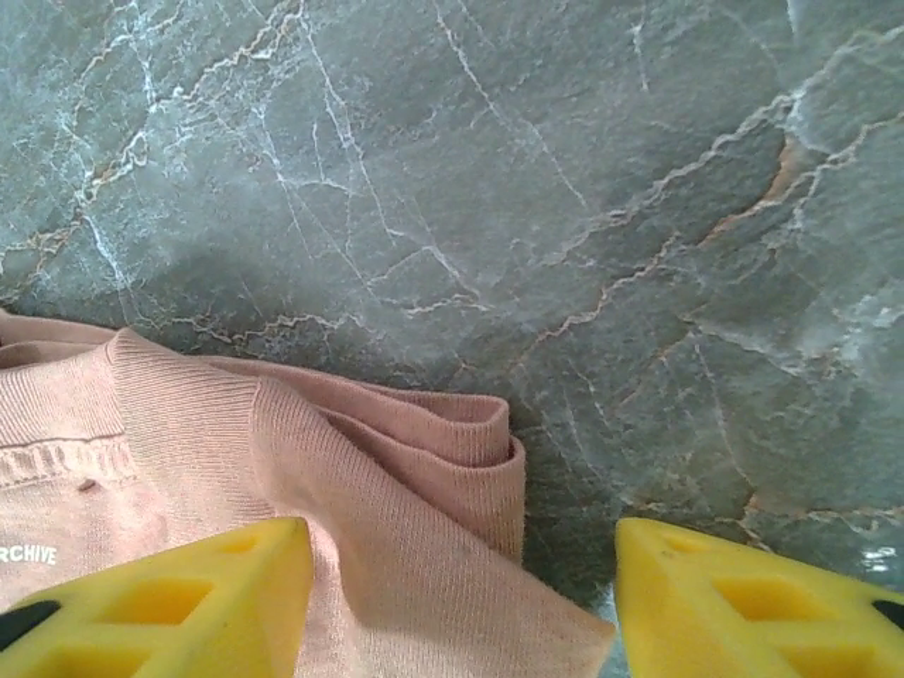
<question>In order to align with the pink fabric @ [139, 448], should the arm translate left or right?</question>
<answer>Left</answer>
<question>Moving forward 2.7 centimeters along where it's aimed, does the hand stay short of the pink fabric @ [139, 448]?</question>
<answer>No</answer>
